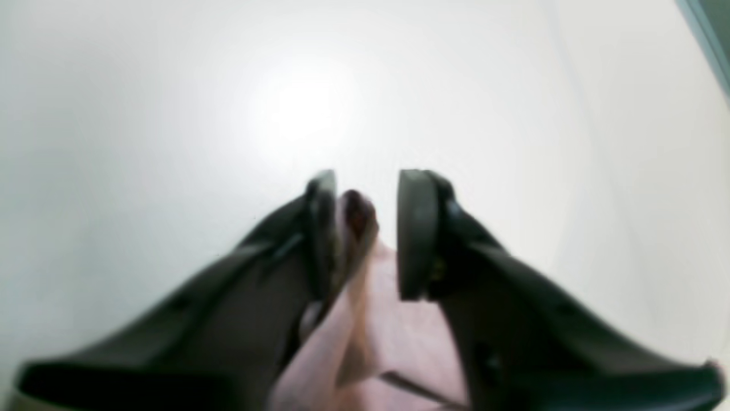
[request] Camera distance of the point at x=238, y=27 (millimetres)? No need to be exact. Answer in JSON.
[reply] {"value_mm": 146}
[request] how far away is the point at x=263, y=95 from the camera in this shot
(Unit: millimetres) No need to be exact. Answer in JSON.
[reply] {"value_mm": 149}
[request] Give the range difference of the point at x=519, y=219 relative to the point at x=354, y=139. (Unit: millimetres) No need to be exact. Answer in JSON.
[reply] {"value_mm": 46}
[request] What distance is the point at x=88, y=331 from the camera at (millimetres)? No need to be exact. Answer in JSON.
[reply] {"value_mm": 116}
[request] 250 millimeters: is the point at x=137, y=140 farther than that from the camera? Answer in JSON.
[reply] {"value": false}
